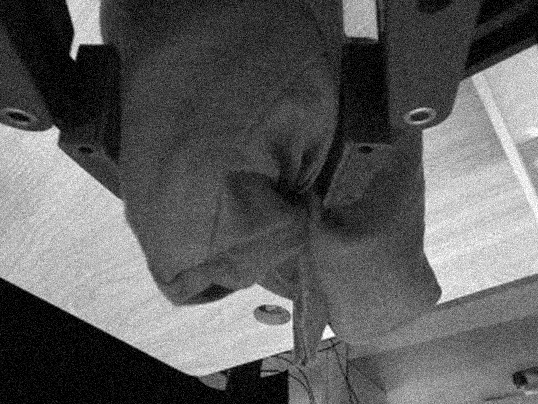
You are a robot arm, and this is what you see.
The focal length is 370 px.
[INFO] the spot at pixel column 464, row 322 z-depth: 141.0 cm.
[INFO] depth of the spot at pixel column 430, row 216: 33.2 cm.
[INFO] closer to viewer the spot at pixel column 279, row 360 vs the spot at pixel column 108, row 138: The spot at pixel column 108, row 138.
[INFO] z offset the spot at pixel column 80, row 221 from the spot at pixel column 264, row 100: 32.7 cm.
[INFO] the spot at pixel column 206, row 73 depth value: 6.6 cm.
